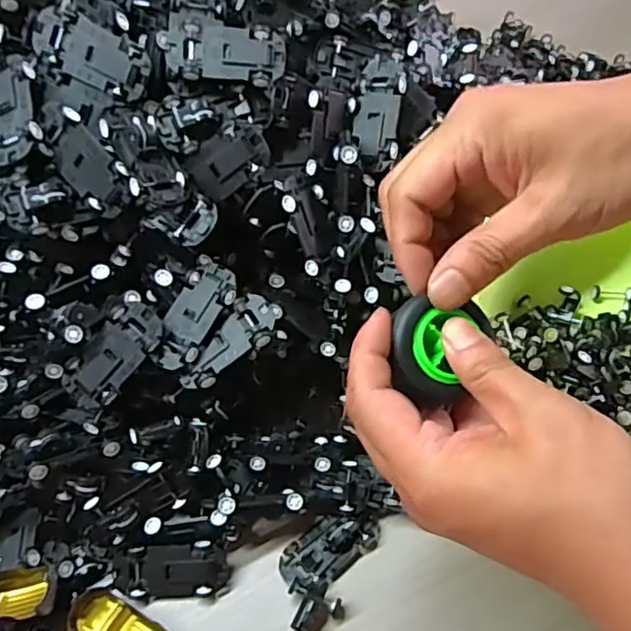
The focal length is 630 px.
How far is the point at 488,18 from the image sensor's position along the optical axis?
0.644m

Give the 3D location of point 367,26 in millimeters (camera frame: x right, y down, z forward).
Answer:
(36, -191, 434)

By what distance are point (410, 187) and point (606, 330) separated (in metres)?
0.244

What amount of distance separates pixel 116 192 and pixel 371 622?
0.283 metres

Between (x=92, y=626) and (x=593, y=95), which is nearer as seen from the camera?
(x=593, y=95)

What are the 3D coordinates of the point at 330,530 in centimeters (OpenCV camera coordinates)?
(0.9, 13.1, 37.2)

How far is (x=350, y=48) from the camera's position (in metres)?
0.422

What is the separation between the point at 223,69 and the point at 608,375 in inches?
11.33

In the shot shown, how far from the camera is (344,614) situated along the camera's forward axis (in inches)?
14.07

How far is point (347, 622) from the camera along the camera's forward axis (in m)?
0.354

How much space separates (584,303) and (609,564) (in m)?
0.303

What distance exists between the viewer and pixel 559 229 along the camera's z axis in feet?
0.809

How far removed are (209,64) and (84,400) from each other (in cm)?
20.0

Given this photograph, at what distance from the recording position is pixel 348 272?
383 millimetres

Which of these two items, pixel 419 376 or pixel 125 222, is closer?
pixel 419 376

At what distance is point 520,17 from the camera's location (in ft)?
2.104

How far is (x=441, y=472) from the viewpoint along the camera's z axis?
218 millimetres

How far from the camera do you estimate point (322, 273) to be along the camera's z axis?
38.3 cm

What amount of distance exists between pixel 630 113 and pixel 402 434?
0.492 ft

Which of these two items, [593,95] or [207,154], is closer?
[593,95]

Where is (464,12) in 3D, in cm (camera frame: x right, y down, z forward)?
(15.2, -30.3, 65.1)
